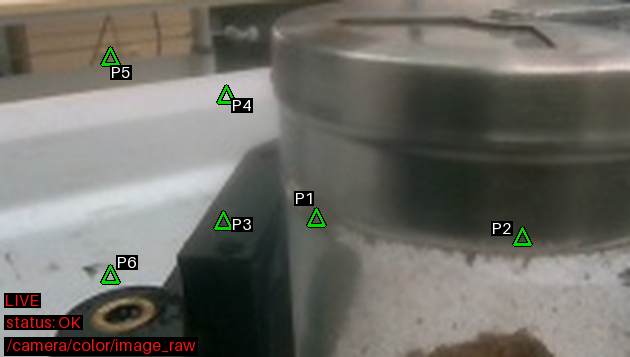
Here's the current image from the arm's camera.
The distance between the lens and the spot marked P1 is 2.8 in.
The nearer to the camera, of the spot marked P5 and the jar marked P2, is the jar marked P2.
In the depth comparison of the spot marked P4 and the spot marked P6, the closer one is the spot marked P6.
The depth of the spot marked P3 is 3.3 in.
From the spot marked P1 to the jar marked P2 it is 0.8 in.
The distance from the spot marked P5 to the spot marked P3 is 108.4 in.
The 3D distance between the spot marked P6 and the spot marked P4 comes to 9.1 in.
